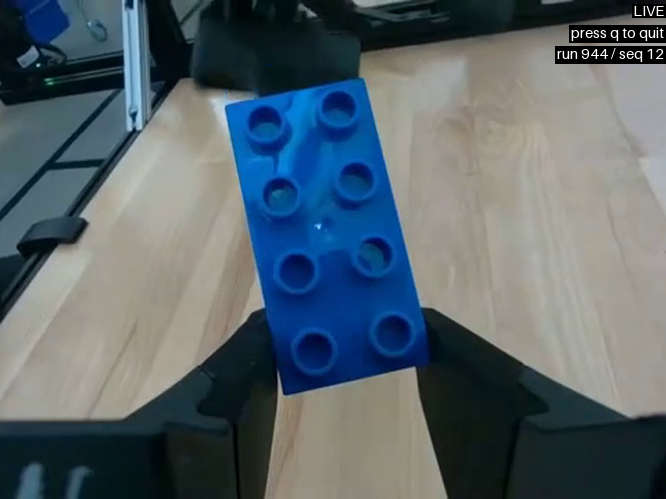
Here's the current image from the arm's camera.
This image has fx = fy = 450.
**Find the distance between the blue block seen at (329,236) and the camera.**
Approximately 97 mm.

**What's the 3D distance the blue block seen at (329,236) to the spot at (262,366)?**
It's about 32 mm.

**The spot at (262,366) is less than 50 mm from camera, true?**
no

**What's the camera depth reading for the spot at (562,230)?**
263 mm from the camera.

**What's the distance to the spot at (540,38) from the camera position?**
The depth is 418 mm.

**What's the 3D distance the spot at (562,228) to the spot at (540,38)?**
It's about 242 mm.

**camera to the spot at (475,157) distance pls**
It's roughly 320 mm from the lens.

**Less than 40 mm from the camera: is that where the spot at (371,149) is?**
no

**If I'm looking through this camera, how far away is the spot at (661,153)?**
It's 291 mm away.

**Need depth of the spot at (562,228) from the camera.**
Somewhere near 264 mm.

